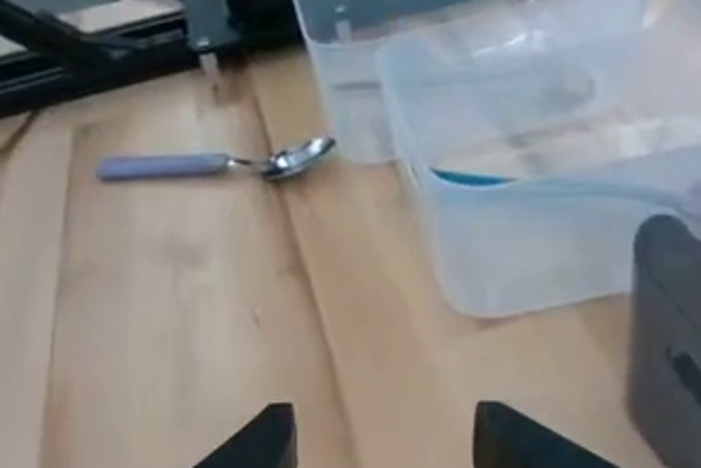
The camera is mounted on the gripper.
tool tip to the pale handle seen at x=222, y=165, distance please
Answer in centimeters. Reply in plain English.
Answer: Straight-line range from the fingertips to the pale handle seen at x=222, y=165: 34.9 cm.
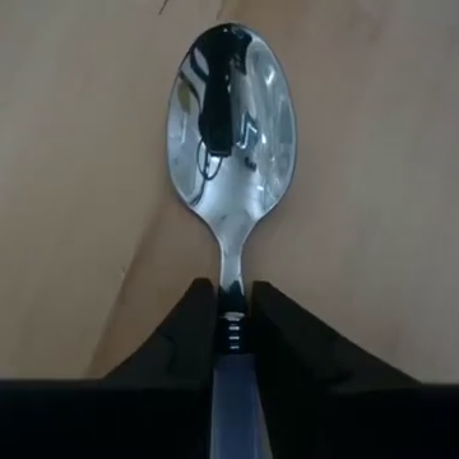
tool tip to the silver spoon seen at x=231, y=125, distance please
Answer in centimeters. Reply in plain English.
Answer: Straight-line range from the fingertips to the silver spoon seen at x=231, y=125: 4.6 cm.
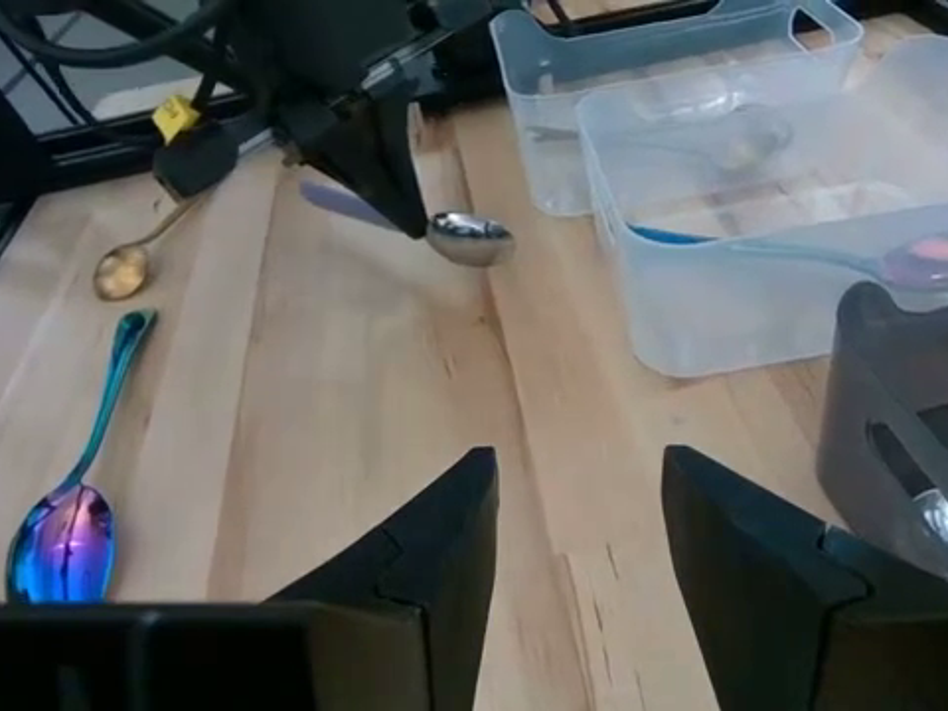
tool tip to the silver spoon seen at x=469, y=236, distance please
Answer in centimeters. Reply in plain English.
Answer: Straight-line range from the fingertips to the silver spoon seen at x=469, y=236: 25.4 cm.
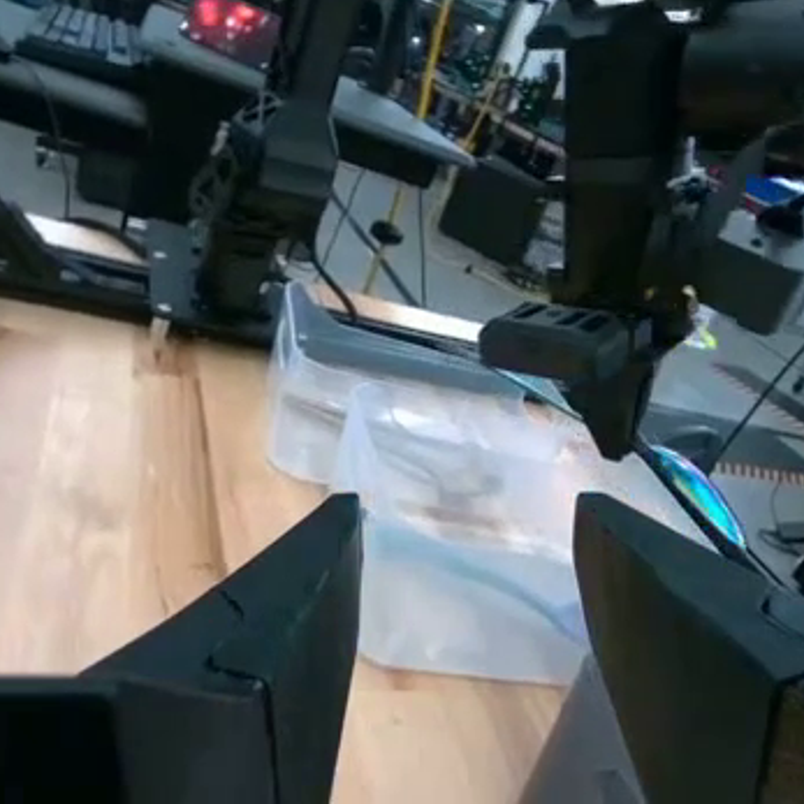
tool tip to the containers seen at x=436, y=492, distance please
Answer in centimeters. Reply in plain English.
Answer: Straight-line range from the fingertips to the containers seen at x=436, y=492: 39.4 cm.
